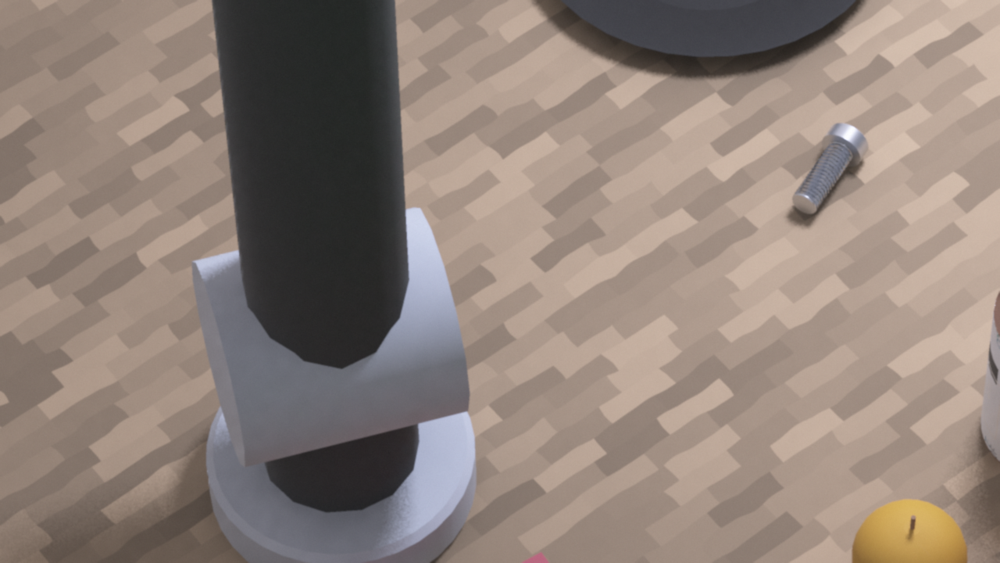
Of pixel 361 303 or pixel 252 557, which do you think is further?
pixel 252 557

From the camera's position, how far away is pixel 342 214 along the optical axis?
2.08 m

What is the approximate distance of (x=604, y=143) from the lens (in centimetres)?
248.2

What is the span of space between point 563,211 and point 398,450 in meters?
0.23

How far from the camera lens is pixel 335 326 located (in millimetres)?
2156

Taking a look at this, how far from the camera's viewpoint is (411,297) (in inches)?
86.32

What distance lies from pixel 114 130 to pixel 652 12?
0.32 metres

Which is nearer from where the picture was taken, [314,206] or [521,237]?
[314,206]

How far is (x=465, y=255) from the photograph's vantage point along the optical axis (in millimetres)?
2438

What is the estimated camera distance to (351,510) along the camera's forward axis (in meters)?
2.30

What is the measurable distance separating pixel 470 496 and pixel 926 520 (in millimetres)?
246

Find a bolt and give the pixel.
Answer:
[830, 165]

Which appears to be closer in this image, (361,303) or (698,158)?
(361,303)

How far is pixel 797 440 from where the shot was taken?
235.9 cm

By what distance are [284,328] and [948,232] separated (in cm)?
45.4

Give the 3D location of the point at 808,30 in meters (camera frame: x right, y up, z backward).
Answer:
(0.178, 0.144, -2.505)

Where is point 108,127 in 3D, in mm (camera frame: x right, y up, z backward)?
(-224, 88, -2497)

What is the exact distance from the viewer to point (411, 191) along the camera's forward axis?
246.5 cm
